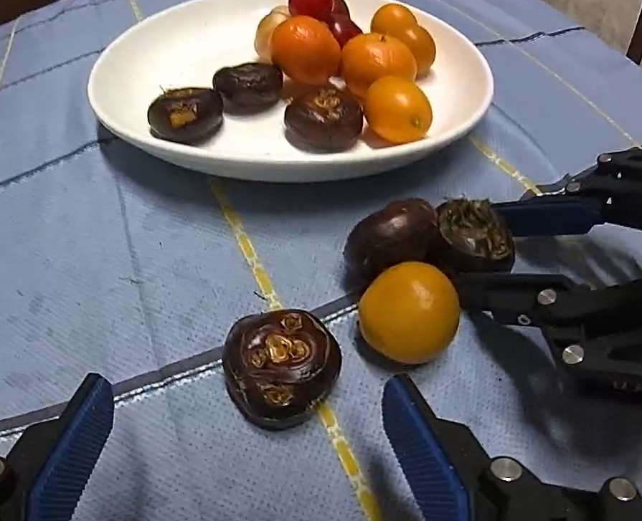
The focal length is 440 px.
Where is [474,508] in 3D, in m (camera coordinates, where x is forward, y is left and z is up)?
(0.071, -0.031, -0.046)

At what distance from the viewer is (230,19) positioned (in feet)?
1.064

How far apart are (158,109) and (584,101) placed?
0.322 m

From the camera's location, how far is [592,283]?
0.191 meters

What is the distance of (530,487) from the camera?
71 mm

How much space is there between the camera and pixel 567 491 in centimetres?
7.4

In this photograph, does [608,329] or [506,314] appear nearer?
[608,329]

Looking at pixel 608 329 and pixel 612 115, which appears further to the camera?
pixel 612 115

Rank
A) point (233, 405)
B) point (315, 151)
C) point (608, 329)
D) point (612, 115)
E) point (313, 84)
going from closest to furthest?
point (608, 329) < point (233, 405) < point (315, 151) < point (313, 84) < point (612, 115)

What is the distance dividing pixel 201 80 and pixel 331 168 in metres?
0.154

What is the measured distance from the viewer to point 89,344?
0.164m

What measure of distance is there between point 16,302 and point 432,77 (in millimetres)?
291

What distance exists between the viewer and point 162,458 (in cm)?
13.9

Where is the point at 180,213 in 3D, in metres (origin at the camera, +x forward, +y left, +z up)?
(0.209, 0.069, 0.023)

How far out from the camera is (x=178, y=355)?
0.164 m

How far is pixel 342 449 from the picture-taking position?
14.6cm

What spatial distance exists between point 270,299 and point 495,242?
3.89 inches
